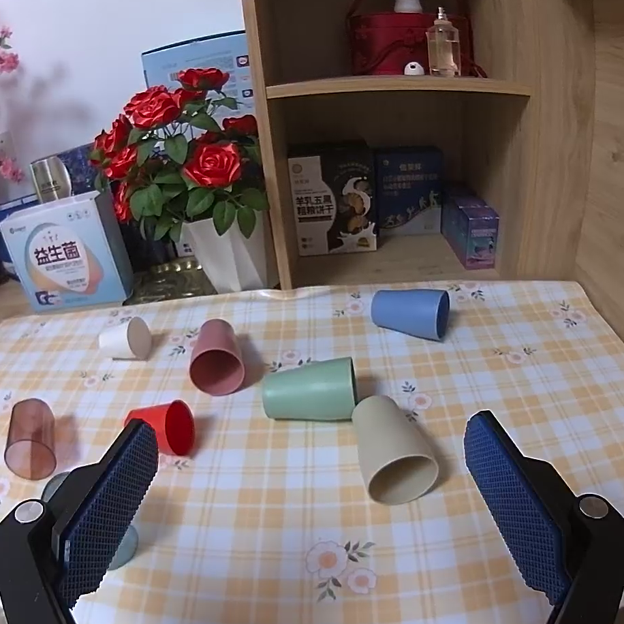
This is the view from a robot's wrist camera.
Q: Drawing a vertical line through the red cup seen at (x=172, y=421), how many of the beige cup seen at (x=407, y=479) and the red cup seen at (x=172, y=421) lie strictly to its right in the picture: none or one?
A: one
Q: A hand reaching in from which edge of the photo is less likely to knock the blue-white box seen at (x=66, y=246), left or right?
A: right
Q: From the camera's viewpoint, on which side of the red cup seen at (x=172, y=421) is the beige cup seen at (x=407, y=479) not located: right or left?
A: left
